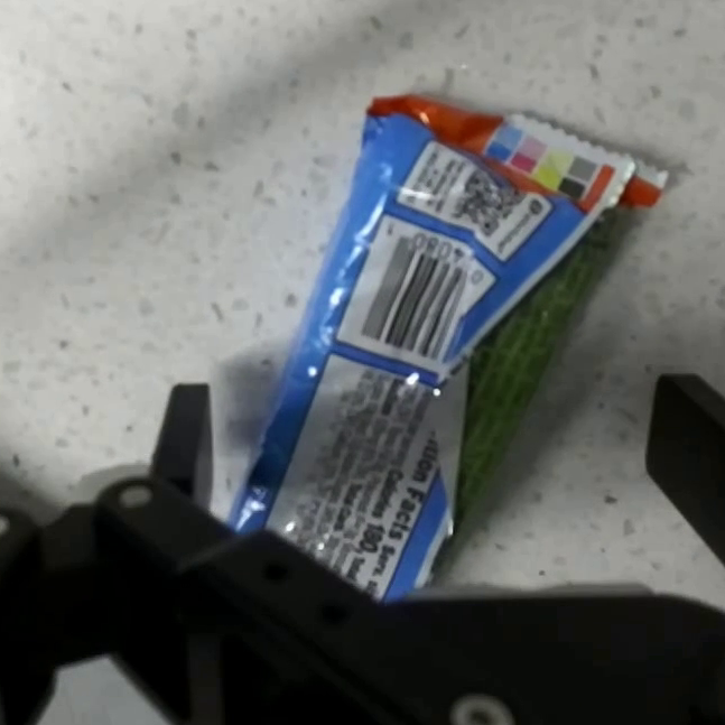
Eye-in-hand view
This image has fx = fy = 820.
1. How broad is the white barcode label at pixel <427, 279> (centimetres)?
1.9
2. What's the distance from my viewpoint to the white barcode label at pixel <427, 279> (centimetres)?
13.9
